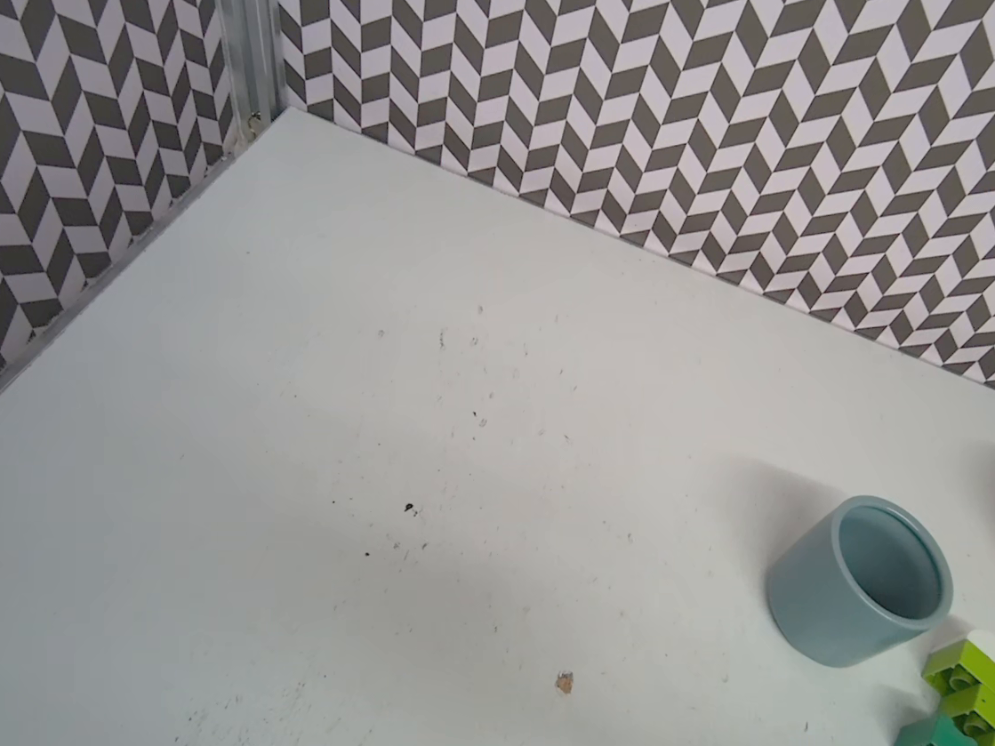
distance camera to the grey-blue cup at (831, 603) ... 0.33 m
the grey-blue cup at (831, 603) len ... 0.10 m
